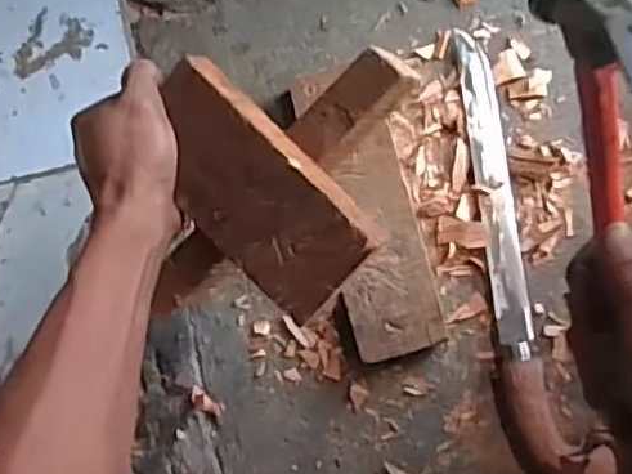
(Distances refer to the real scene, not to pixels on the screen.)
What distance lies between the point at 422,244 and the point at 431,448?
0.585 feet

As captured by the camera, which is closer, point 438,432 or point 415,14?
point 438,432

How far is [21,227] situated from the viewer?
27.19 inches

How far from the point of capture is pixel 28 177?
2.315ft

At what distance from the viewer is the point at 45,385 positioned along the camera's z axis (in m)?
0.387

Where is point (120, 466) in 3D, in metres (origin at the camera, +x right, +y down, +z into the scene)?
(-0.101, 0.119, 0.395)

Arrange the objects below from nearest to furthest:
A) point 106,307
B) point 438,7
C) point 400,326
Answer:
point 106,307
point 400,326
point 438,7

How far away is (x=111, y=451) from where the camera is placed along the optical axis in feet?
1.288

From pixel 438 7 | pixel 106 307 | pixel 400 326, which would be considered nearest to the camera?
pixel 106 307

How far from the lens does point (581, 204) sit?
67.6cm

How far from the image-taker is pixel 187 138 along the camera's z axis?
477 millimetres

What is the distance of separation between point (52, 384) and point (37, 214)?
0.344 meters

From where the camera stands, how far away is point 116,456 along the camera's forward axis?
39.5cm

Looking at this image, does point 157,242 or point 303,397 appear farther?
point 303,397

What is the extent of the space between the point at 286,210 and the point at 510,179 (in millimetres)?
289

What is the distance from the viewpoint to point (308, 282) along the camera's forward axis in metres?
0.472

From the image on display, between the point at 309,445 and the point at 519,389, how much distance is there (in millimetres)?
188

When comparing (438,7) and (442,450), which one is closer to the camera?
(442,450)

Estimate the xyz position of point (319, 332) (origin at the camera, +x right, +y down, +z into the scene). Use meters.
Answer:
(0.004, 0.086, 0.672)

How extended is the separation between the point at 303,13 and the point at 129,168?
34.3cm

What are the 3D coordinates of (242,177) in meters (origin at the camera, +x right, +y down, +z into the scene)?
(-0.046, -0.038, 0.470)

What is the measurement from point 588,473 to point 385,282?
22.8 centimetres

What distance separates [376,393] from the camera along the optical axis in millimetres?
661
